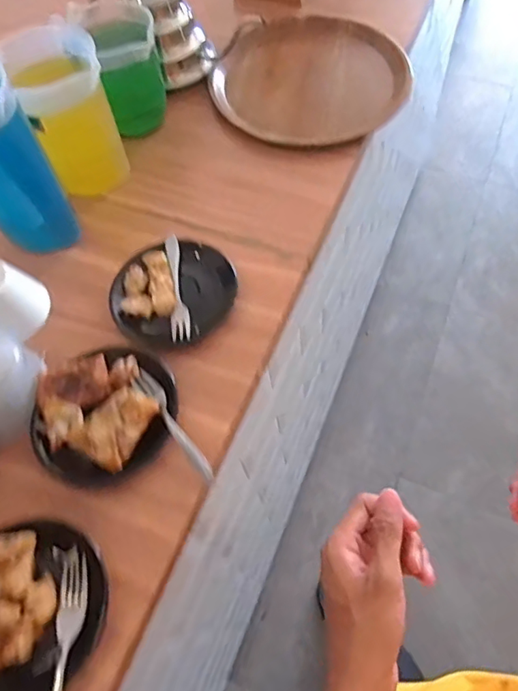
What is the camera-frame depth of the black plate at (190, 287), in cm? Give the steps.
Edges: (108, 296), (237, 295)
Real span across the line of sight ≈ 14.6 cm
Apparent span = √((237 − 108)² + (296 − 295)²) = 129 px
Focal length ≈ 520 px
Depth = focal length × real span ÷ apparent span = 520 × 14.6 ÷ 129 = 58.9 cm
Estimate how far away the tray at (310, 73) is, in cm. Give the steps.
Edges: (207, 80), (412, 80)
Real span across the line of sight ≈ 30.9 cm
Apparent span = 412 − 207 = 205 px
Depth = focal length × real span ÷ apparent span = 520 × 30.9 ÷ 205 = 78.4 cm
